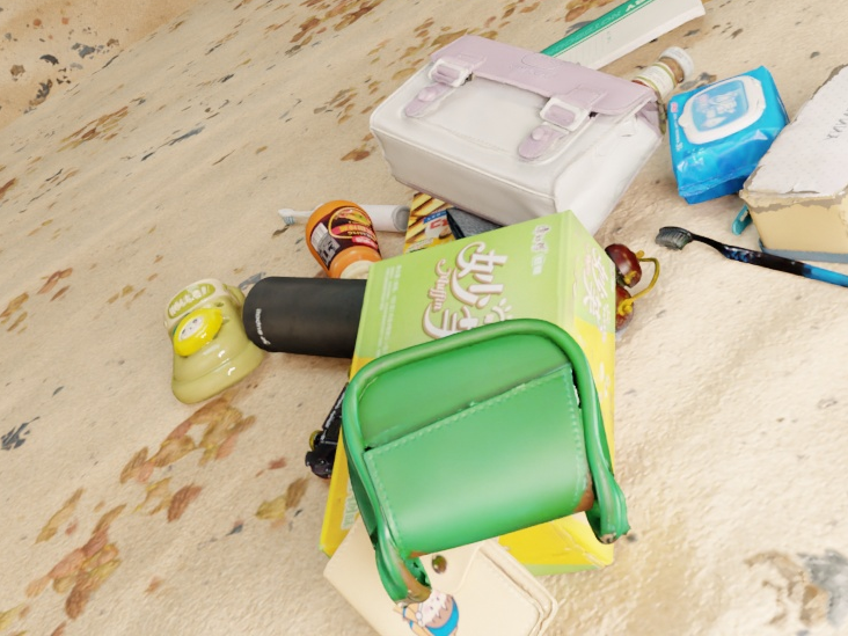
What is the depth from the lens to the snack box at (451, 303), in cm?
65.1
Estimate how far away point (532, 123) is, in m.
0.813
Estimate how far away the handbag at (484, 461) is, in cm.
52.9
